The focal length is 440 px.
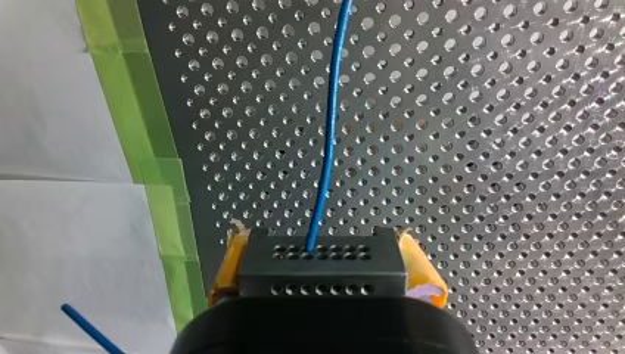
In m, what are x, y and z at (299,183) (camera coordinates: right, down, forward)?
(-0.013, -0.005, 0.399)

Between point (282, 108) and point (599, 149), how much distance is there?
0.837 feet

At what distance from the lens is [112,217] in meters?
0.443

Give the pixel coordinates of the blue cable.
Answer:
(329, 133)

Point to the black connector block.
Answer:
(322,261)

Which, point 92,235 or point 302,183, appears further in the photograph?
point 92,235

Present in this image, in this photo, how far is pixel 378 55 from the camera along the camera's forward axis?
13.32 inches

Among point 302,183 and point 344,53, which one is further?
point 302,183

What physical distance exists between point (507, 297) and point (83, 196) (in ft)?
1.395

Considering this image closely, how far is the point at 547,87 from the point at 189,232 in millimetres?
337

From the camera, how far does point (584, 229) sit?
38.8cm

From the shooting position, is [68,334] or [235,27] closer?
[235,27]

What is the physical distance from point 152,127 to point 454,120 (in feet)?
0.837

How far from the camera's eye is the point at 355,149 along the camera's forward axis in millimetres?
376

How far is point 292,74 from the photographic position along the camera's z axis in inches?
13.88

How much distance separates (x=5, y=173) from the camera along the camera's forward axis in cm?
43.6

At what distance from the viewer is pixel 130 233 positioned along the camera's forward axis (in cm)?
44.9

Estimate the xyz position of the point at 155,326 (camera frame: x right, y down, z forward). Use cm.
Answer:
(-18.1, 15.7, 50.8)

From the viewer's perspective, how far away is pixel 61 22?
1.164 feet
